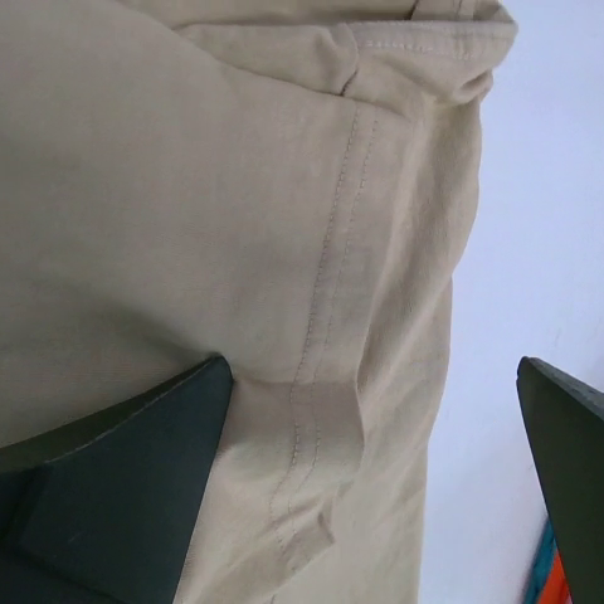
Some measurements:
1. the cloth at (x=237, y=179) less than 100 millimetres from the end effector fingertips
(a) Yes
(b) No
(a)
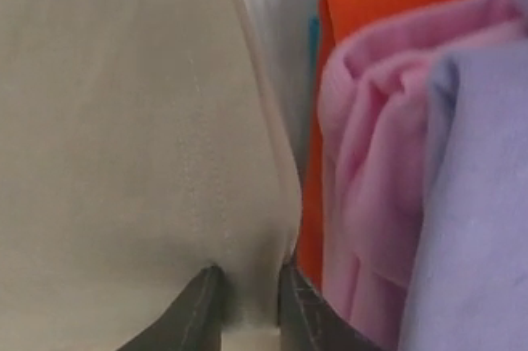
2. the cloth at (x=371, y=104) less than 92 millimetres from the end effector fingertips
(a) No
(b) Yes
(b)
